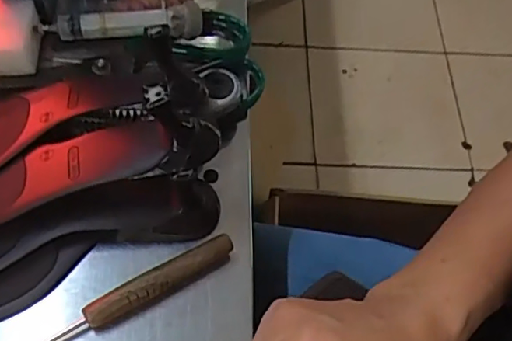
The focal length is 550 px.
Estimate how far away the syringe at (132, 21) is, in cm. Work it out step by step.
Opposite edges: (44, 28), (202, 26)
Real size ≈ 11.8 cm
Size in the image = √((202 − 44)² + (28 − 26)²) = 158 px
Depth = focal length × real size ÷ size in the image = 550 × 11.8 ÷ 158 = 41.1 cm
